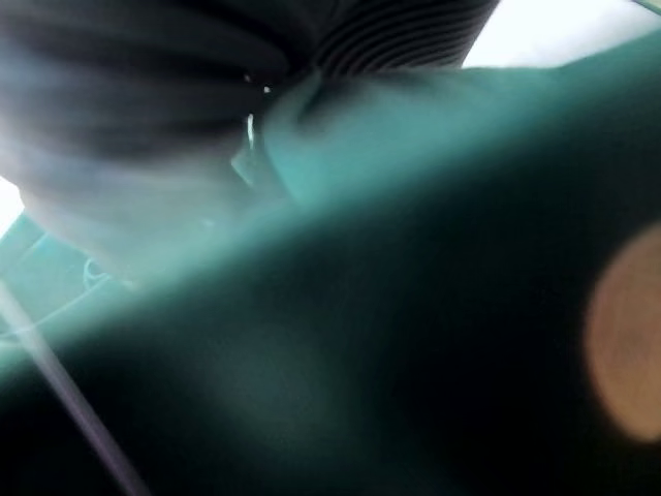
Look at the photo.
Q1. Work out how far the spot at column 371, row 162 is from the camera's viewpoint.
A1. Looks like 7.1cm.

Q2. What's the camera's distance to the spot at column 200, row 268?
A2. The camera is 6.6cm from the spot at column 200, row 268.

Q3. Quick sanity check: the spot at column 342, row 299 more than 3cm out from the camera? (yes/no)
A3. Yes

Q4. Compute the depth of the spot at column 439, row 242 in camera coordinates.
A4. The spot at column 439, row 242 sits about 6.6cm away.

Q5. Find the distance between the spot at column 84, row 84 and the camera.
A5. Depth: 8.0cm.

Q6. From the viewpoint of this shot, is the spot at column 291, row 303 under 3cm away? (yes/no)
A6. No

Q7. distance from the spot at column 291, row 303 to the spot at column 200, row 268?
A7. I get 2.0cm.

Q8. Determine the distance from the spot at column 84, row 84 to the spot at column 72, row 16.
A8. Looks like 1.7cm.

